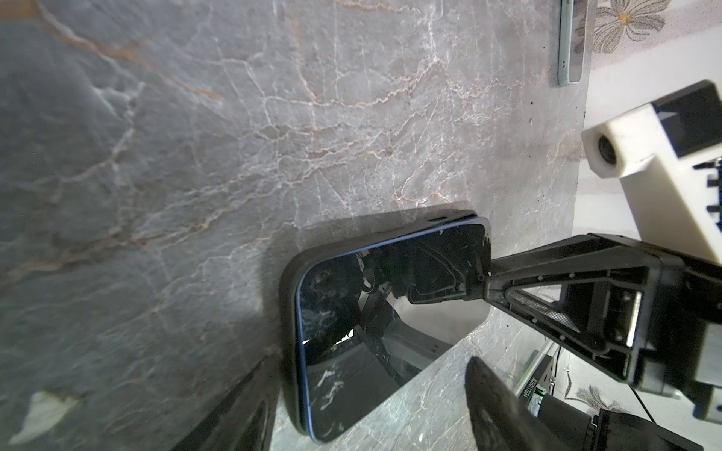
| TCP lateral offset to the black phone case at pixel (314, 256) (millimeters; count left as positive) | +20 |
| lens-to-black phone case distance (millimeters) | 98 |
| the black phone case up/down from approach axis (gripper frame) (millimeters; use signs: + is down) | -33 |
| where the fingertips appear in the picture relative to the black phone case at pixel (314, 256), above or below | below |
